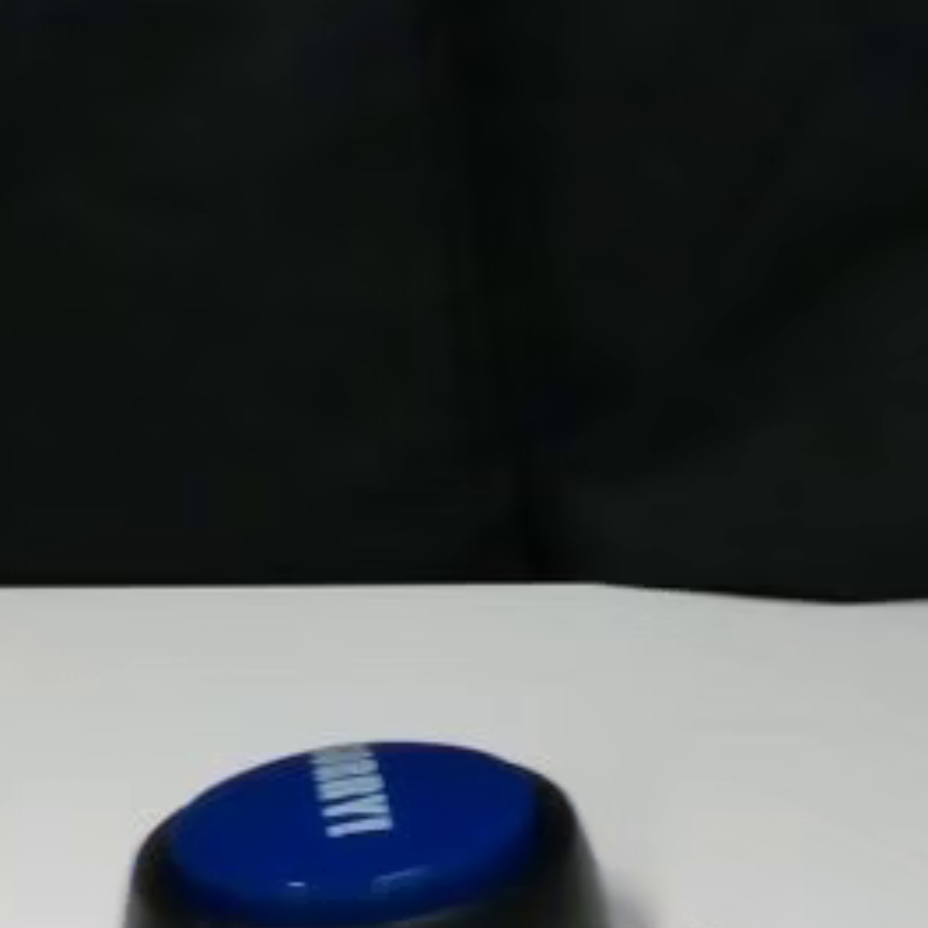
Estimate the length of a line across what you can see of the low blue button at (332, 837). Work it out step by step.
Physical size ~ 6.4 cm
Endpoints: (166, 850), (540, 821)
Size in the image = sqrt((540 - 166)**2 + (850 - 821)**2) = 375 px
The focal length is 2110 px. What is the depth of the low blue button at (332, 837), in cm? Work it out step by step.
Depth = focal length * physical size / size in the image = 2110 * 6.4 / 375 = 36.0 cm
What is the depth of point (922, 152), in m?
0.52
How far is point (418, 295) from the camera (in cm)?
58.9
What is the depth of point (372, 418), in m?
0.60
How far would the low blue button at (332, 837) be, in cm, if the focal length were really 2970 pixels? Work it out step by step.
Depth = focal length * physical size / size in the image = 2970 * 6.4 / 375 = 50.7 cm
